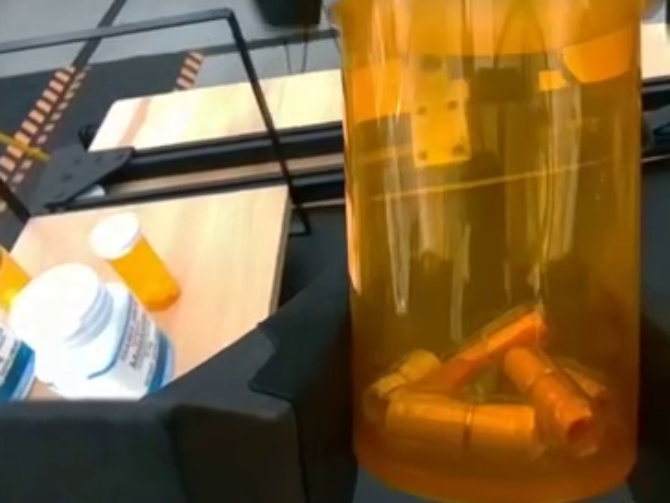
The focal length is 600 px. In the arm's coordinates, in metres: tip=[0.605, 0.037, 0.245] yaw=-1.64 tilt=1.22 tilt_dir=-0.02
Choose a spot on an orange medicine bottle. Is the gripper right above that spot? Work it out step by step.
Orange medicine bottle: pixel (492, 216)
Going straight down, the gripper lands at: (475, 288)
Offset right in the image ≈ 0.004 m
Offset up in the image ≈ -0.023 m (measured parallel to the ground, though from here the point appears above the landing spot)
Image right, in the arm's axes = (cos(yaw), sin(yaw)) = (cos(-1.64), sin(-1.64)) = (-0.069, -0.998)
Image up, in the arm's axes = (-sin(yaw), cos(yaw)) = (0.998, -0.069)
Move = offset right × image right + offset up × image up = 0.004 × (-0.069, -0.998) + (-0.023) × (0.998, -0.069) = (-0.023, -0.002) m
New position = tip + move = (0.605, 0.037) + (-0.023, -0.002) = (0.582, 0.035) m
Length of the move = √((-0.023)² + (-0.002)²) = 0.023 m
Lined up (within 0.02 m)? 0.023 ≥ 0.02, so no
